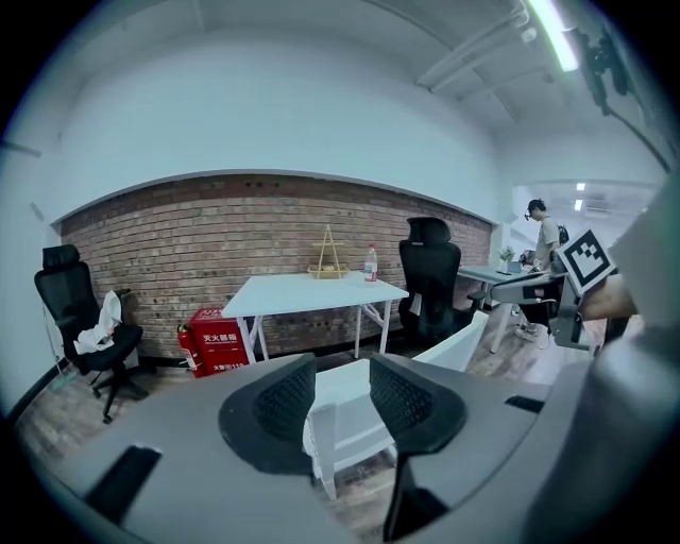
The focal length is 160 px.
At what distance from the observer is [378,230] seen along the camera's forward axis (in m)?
1.277

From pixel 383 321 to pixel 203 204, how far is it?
1.353 metres

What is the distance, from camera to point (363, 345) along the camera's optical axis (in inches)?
57.36

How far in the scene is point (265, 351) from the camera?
100.3 cm

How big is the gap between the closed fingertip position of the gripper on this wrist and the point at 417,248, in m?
1.035

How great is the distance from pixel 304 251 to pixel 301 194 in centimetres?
39.3

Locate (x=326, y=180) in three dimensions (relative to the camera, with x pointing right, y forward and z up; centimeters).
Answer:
(-10.5, 105.7, 67.9)

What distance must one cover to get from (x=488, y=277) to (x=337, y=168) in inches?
65.78

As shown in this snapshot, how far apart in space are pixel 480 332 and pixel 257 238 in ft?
3.829

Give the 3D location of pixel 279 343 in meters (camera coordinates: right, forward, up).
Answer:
(-0.484, 1.172, -0.548)

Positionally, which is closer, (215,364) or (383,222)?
(215,364)

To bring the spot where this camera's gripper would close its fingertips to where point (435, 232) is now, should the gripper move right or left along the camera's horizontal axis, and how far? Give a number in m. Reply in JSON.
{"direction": "right", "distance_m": 0.549}

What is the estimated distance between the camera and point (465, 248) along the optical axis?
1.759m

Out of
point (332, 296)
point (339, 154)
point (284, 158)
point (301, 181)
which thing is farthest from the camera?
point (301, 181)

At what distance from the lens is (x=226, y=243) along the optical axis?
3.020ft

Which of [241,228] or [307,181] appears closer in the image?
[241,228]

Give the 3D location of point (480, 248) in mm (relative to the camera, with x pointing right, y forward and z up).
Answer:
(2039, 1912, 388)

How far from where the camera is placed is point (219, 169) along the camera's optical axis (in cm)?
70.2

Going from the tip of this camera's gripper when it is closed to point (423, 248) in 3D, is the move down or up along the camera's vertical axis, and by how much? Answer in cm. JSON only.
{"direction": "up", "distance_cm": 22.1}

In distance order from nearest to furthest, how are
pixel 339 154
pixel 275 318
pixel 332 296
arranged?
1. pixel 332 296
2. pixel 339 154
3. pixel 275 318

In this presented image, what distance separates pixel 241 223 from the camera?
0.930 metres

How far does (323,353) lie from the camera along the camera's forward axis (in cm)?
131.6

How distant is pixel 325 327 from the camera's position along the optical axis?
128.3cm

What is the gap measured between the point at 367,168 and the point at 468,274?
1.469 metres

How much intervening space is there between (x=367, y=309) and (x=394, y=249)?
61.8cm

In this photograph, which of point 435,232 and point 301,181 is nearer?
point 435,232

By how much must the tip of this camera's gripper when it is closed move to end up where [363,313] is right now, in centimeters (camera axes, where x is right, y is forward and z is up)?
(19.0, 127.7, -29.5)
